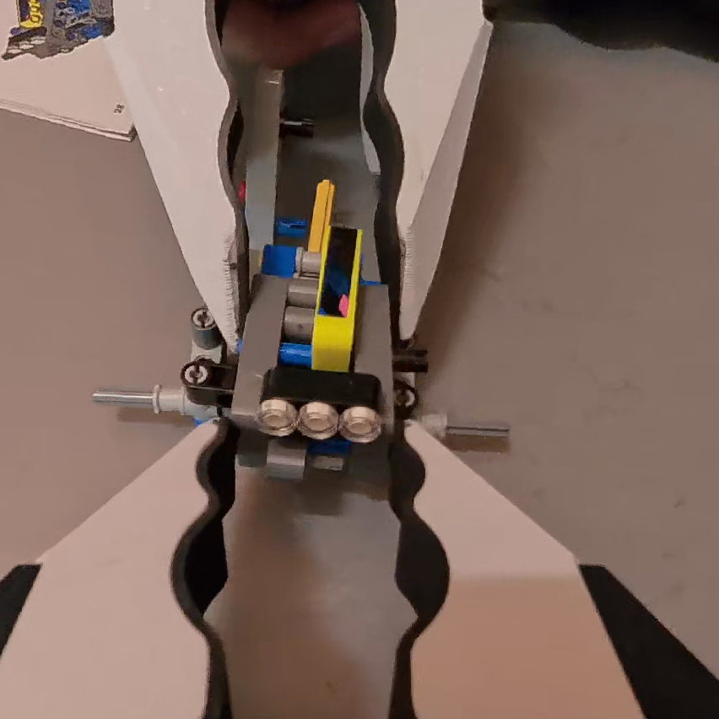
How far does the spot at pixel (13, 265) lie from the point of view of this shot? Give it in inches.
Maybe 8.0 in.

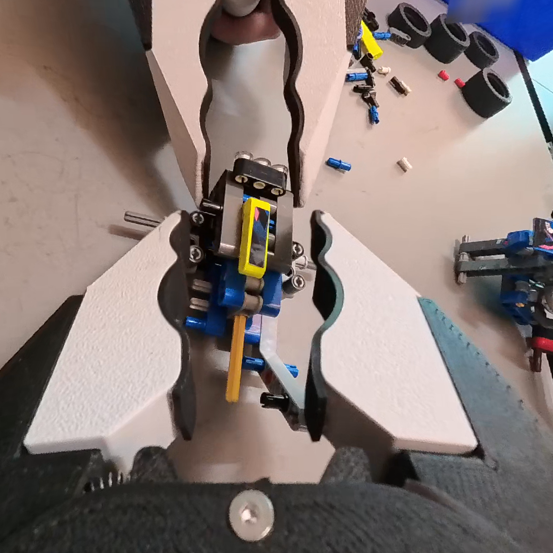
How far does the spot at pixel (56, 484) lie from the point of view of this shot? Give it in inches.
Maybe 2.2 in.

